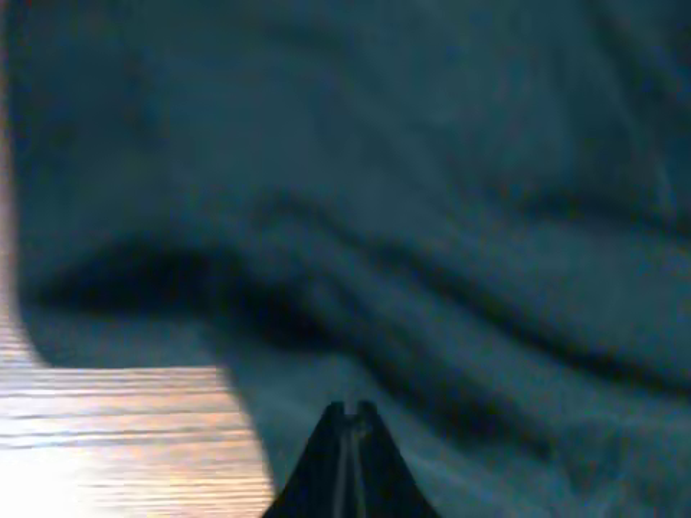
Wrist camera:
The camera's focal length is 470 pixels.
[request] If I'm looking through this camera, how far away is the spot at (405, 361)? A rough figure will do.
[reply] ~19cm
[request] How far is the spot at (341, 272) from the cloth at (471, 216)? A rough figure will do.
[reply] ~6cm
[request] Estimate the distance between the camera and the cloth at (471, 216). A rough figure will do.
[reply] ~19cm
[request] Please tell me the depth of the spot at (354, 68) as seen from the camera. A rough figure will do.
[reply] ~18cm
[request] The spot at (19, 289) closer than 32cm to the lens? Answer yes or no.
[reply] yes
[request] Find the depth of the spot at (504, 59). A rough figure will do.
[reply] ~19cm
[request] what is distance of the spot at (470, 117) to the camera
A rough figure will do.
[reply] ~19cm
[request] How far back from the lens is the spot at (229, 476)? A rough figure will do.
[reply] ~19cm
